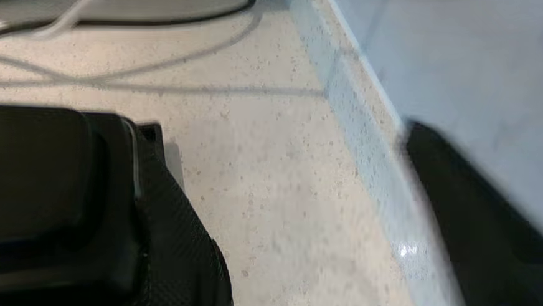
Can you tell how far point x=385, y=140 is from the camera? 25.0 cm.
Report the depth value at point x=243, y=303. 22.2 cm.
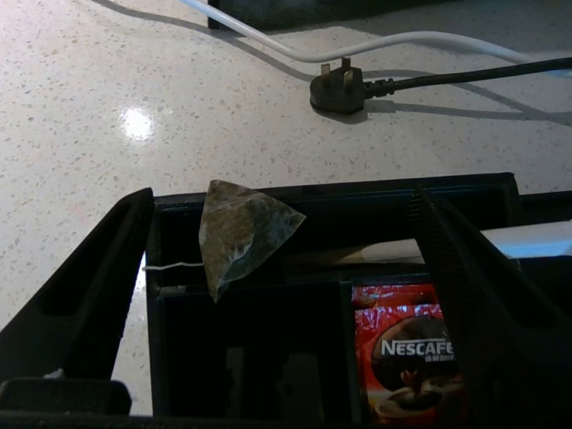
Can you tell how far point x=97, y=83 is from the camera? 27.3 cm.
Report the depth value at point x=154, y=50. 28.8 cm.
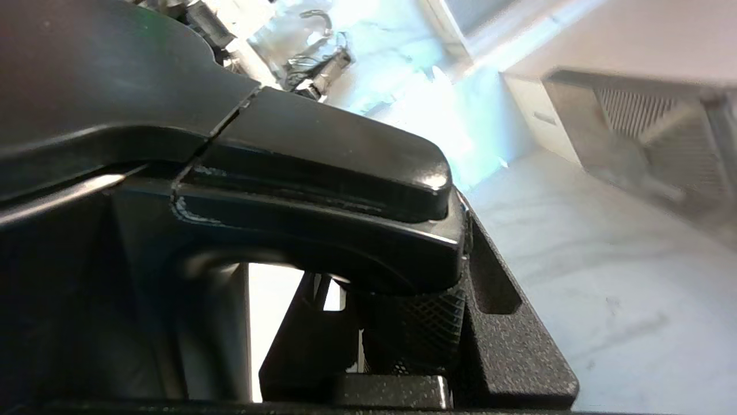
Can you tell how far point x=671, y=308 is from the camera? 64.8 cm.
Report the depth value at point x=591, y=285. 78.6 cm.
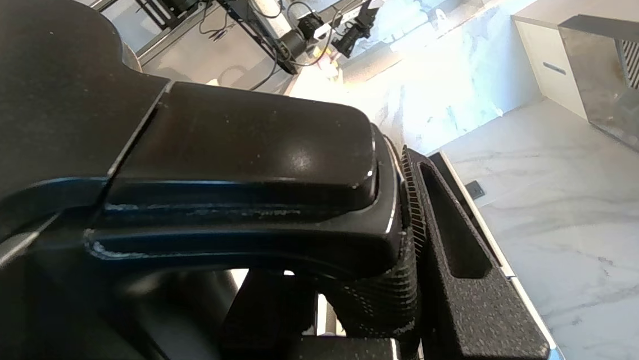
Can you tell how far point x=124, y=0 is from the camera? 110.8 cm.
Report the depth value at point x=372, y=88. 137.0 cm.
